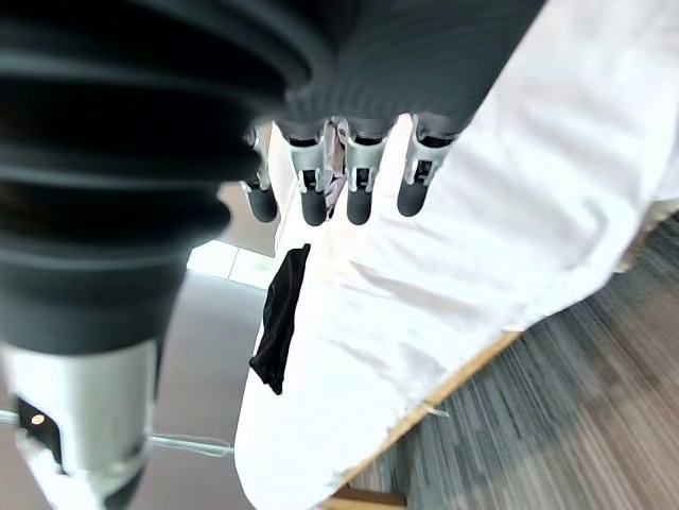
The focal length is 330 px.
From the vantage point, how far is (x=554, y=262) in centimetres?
33.7

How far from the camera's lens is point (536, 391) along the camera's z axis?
0.802m

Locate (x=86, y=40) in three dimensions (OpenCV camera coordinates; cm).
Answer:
(-3.1, -3.1, 4.4)

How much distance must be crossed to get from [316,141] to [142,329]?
3.31 inches

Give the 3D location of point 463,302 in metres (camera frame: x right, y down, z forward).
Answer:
(0.169, 0.038, 0.405)

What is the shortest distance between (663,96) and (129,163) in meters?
0.340

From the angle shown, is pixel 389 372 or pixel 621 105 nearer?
pixel 621 105

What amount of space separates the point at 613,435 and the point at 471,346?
1.413ft

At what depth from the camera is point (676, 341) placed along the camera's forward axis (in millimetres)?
562

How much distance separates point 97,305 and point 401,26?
0.248 feet

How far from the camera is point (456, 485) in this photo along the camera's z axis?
0.977 meters

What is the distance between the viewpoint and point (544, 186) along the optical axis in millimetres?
294

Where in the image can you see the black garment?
(278, 319)

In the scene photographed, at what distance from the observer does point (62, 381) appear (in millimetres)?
69

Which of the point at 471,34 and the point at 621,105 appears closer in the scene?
the point at 471,34

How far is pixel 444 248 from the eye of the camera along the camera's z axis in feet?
1.199

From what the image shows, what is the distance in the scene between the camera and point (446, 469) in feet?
3.394

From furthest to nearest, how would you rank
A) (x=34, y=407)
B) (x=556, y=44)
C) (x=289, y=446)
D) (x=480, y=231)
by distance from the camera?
(x=289, y=446)
(x=480, y=231)
(x=556, y=44)
(x=34, y=407)
